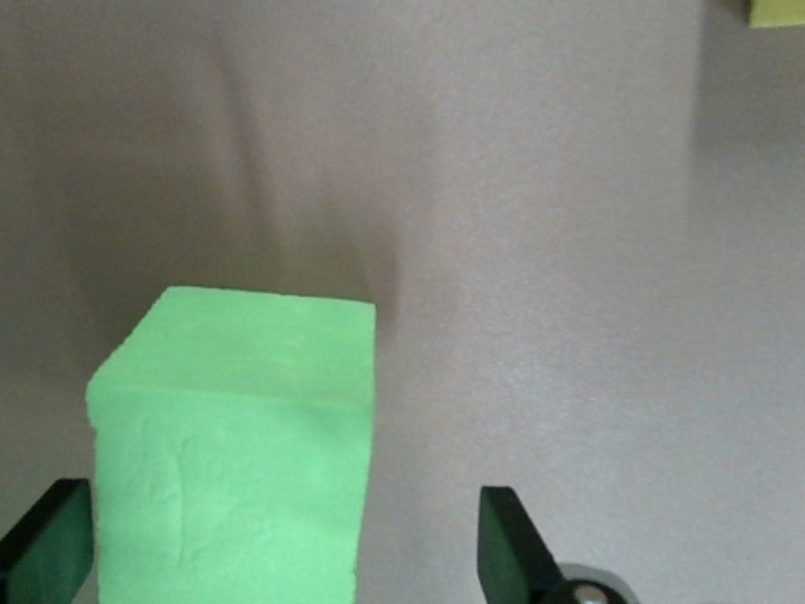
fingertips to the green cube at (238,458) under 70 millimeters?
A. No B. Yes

B. Yes

